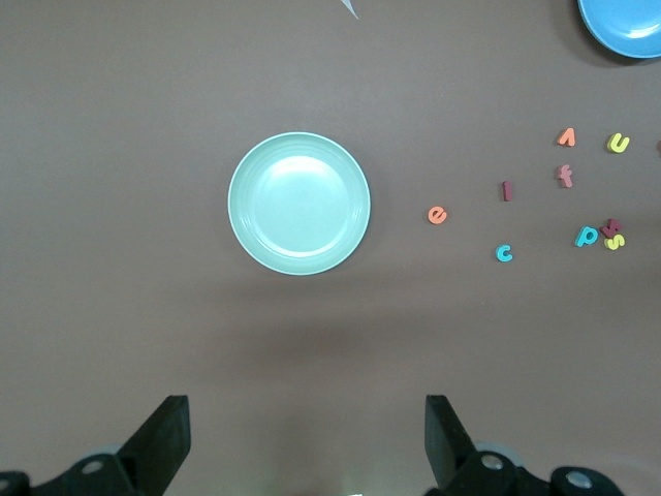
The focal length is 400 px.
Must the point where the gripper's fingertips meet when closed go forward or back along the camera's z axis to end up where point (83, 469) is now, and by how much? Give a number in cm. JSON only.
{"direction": "back", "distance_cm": 6.3}

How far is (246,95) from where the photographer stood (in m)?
0.551

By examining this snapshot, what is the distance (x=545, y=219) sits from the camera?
0.590 meters

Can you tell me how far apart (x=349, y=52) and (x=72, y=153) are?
413 mm

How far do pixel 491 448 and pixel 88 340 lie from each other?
0.663 meters

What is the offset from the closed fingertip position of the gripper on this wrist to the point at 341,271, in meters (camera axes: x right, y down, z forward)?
(0.022, -0.035, 0.432)

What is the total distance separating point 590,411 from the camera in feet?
2.116

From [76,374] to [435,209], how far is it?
60.3cm

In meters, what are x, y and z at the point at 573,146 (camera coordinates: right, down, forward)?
(0.346, -0.153, 0.572)

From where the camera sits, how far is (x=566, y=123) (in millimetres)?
567

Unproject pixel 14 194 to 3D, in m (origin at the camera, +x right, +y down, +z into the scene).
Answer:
(-0.456, -0.083, 0.568)

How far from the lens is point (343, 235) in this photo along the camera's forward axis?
0.576m

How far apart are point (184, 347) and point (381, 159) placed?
410mm

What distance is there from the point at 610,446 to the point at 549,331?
0.775 feet

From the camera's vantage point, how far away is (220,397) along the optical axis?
62.8 centimetres

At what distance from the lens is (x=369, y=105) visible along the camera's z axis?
0.557m

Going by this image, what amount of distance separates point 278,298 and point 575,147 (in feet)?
1.595

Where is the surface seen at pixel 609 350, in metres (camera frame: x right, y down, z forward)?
(0.437, 0.155, 0.628)

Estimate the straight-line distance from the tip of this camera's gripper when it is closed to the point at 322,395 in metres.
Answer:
0.493

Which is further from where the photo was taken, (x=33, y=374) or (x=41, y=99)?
(x=33, y=374)

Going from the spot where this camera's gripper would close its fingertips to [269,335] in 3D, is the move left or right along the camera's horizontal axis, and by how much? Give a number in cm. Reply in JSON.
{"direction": "left", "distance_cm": 8.8}

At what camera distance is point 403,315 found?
0.610 metres

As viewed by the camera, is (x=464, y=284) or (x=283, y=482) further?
(x=283, y=482)

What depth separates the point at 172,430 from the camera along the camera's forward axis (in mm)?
136
